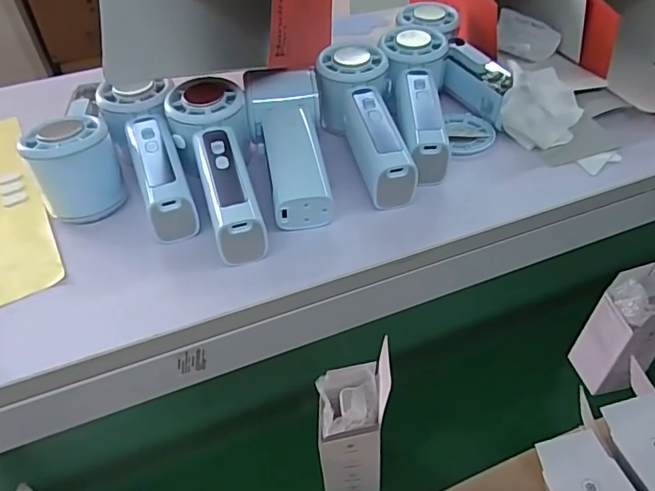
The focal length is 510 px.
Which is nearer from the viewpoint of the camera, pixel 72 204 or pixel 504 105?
pixel 72 204

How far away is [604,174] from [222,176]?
0.279 meters

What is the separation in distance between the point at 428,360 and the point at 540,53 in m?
0.548

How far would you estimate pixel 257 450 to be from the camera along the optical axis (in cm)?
75.8

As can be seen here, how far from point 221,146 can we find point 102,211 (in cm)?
10.5

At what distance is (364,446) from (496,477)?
7.04 inches

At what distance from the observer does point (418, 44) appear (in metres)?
0.425

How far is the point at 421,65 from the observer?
1.367ft

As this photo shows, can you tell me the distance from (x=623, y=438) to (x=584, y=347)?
0.269 m

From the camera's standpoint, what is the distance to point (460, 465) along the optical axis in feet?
2.870

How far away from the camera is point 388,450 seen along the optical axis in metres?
0.884

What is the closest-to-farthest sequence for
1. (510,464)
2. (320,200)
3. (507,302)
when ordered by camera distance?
(320,200)
(510,464)
(507,302)

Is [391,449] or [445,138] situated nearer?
[445,138]

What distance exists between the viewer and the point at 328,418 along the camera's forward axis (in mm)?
565

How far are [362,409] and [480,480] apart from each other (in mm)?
190

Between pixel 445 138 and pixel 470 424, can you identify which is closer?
pixel 445 138

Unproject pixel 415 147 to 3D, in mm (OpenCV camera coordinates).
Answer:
(62, -70, 361)

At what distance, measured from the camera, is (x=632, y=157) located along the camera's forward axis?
394 millimetres

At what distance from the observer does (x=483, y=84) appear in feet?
1.394

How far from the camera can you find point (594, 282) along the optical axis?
765 millimetres

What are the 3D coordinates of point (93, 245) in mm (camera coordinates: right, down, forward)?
(-164, 0, 357)

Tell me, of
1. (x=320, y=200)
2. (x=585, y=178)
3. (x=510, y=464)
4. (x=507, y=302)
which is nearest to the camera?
(x=320, y=200)

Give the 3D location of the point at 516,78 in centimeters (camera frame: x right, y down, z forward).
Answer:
(15.2, -13.4, 41.2)
